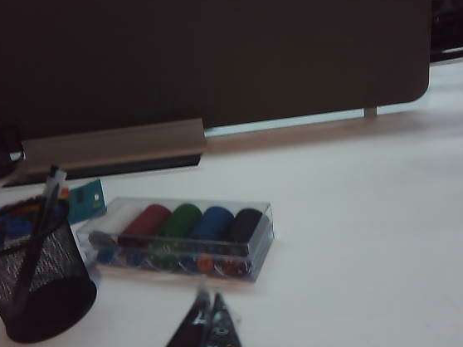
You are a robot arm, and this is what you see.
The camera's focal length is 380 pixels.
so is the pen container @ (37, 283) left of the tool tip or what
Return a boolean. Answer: True
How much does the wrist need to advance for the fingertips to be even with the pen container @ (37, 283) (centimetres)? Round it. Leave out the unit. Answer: 15
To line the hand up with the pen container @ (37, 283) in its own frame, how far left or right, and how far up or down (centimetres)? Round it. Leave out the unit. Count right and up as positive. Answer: (-17, -18)
